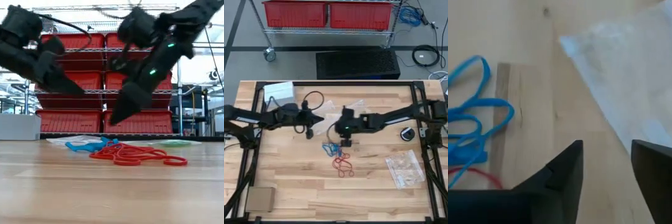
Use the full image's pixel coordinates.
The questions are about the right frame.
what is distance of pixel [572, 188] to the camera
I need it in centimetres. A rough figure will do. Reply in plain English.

The depth of pixel [572, 188] is 8cm.

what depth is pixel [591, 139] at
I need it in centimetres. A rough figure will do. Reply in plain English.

The distance from the camera to pixel [591, 139] is 16cm.

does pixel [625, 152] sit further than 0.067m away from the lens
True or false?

True.

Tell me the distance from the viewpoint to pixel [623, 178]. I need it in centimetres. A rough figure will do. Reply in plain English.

The range from the camera to pixel [623, 178] is 15cm.

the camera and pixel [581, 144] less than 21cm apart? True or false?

True.

